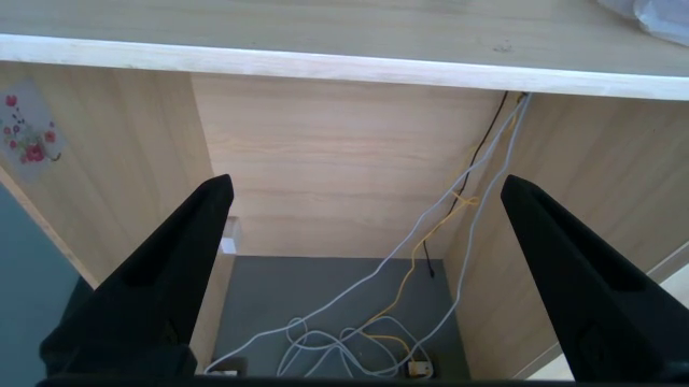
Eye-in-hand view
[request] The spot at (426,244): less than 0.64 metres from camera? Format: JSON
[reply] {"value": false}
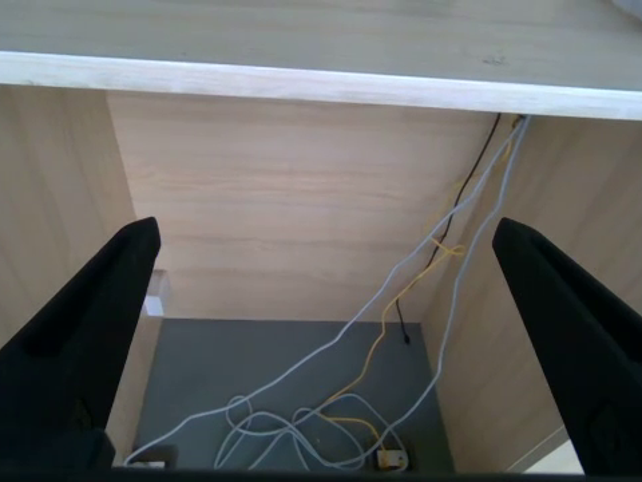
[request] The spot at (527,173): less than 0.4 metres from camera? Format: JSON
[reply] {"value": false}
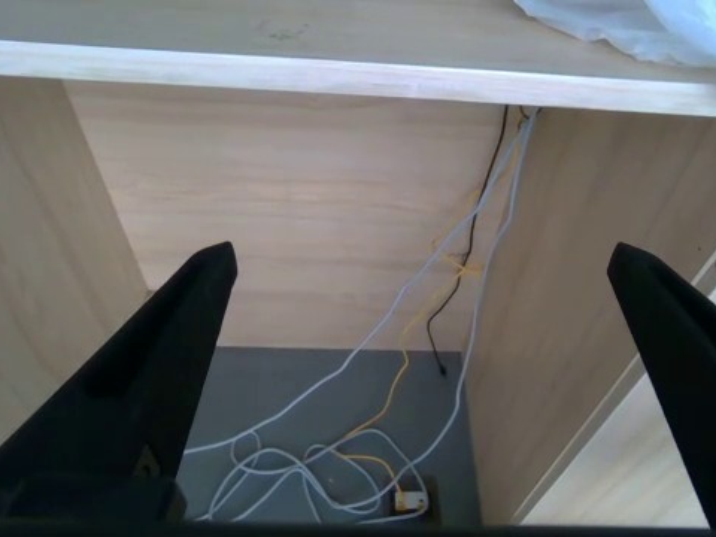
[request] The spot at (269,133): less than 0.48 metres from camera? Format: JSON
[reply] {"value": false}
